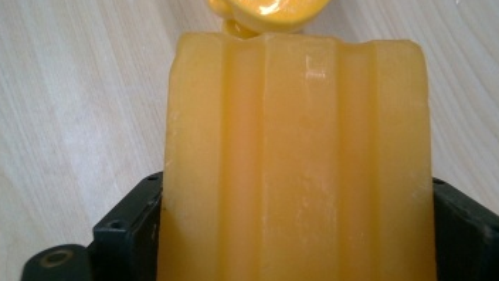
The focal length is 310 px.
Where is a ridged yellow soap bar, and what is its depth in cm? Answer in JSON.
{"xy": [298, 247], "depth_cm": 7.1}
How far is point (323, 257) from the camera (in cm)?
7.1
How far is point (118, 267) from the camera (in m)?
0.064
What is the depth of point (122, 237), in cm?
6.2
